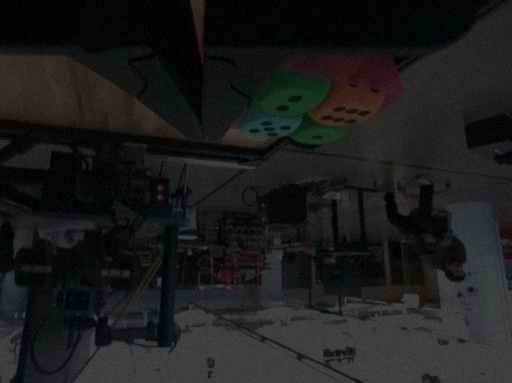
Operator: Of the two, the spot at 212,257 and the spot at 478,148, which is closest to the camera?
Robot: I'd say the spot at 478,148.
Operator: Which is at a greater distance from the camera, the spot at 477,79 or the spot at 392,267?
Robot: the spot at 392,267
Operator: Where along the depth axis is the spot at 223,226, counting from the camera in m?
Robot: 6.0 metres or so.
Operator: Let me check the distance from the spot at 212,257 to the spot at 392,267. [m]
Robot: Straight line: 3.2 metres.
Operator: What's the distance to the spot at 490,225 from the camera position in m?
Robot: About 5.4 metres from the camera.
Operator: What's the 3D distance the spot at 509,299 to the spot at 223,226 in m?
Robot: About 4.5 metres.
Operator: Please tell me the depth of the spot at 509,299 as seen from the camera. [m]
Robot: About 5.3 metres.
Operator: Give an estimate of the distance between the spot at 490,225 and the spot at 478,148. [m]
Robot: Roughly 3.1 metres.
